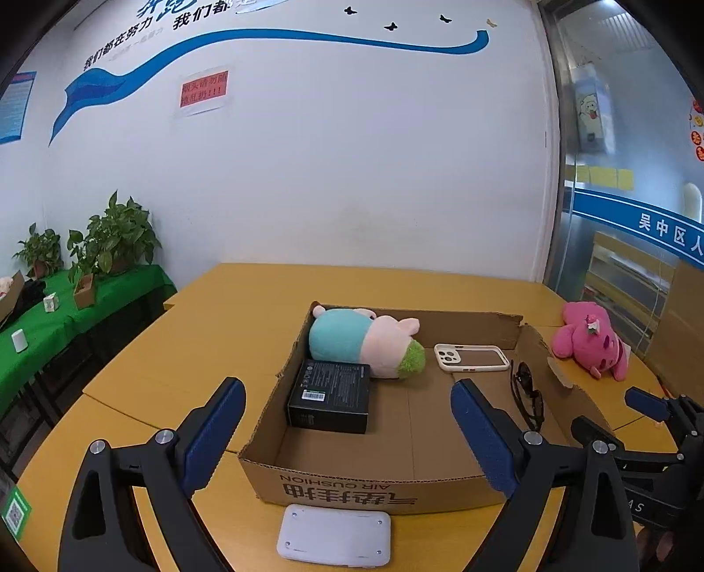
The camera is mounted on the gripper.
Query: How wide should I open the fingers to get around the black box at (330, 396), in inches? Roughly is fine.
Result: roughly 4 in
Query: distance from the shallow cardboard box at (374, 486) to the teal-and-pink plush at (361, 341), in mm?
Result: They're about 227 mm apart.
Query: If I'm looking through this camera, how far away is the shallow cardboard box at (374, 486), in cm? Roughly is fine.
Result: I'd say 19 cm.
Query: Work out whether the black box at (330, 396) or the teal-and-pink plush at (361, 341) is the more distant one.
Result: The teal-and-pink plush lies farther out.
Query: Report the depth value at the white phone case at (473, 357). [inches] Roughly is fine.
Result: 19 in from the camera.
